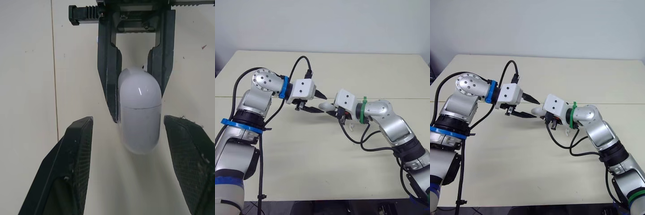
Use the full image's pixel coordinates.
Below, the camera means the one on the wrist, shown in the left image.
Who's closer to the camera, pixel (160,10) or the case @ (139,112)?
the case @ (139,112)
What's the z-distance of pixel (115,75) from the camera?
approximately 11.4 centimetres
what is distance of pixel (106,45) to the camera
approximately 11.8 centimetres
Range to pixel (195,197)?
approximately 6.4 centimetres
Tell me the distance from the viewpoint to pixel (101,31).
approximately 12.0 centimetres
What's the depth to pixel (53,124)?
approximately 22.4 centimetres
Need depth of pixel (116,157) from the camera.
approximately 17.5 centimetres
